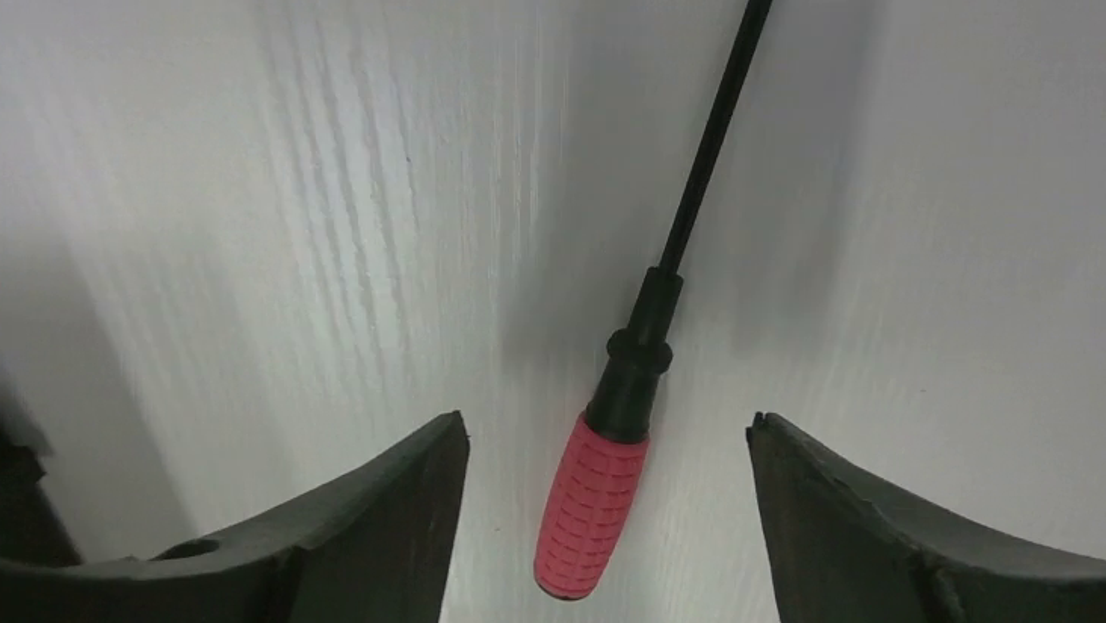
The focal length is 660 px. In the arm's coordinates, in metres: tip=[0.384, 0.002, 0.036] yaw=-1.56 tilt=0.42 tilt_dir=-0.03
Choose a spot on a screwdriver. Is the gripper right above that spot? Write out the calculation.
Screwdriver: pixel (602, 463)
Where the gripper would land: (606, 382)
Gap right in the picture ≈ -0.001 m
Gap up in the picture ≈ -0.022 m
Picture right, in the arm's axes = (cos(yaw), sin(yaw)) = (cos(-1.56), sin(-1.56)) = (0.011, -1.000)
Picture up, in the arm's axes = (-sin(yaw), cos(yaw)) = (1.000, 0.011)
Move = gap right × picture right + gap up × picture up = -0.001 × (0.011, -1.000) + (-0.022) × (1.000, 0.011) = (-0.022, 0.001) m
Goal = tip + move = (0.384, 0.002) + (-0.022, 0.001) = (0.362, 0.003) m
Length of the move = √((-0.022)² + 0.001²) = 0.022 m
Lined up (within 0.02 m)? 0.022 ≥ 0.02, so no
